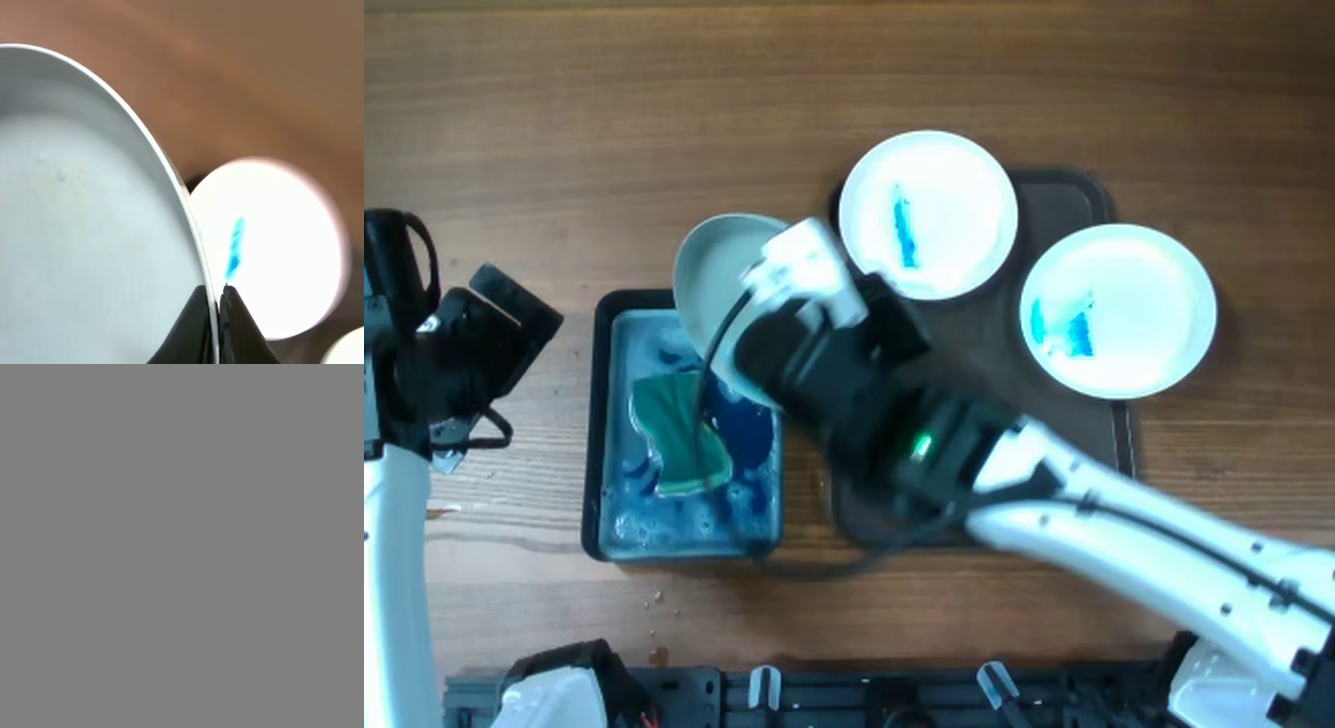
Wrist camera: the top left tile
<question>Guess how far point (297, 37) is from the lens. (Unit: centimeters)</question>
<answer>44.3 centimeters</answer>
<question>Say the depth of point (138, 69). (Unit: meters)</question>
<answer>0.455 meters</answer>
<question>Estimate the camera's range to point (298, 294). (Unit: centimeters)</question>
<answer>33.7 centimeters</answer>
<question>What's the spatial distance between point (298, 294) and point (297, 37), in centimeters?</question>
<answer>34.1 centimeters</answer>
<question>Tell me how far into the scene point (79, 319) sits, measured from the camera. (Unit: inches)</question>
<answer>5.1 inches</answer>
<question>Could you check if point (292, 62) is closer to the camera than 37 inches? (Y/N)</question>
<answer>Y</answer>
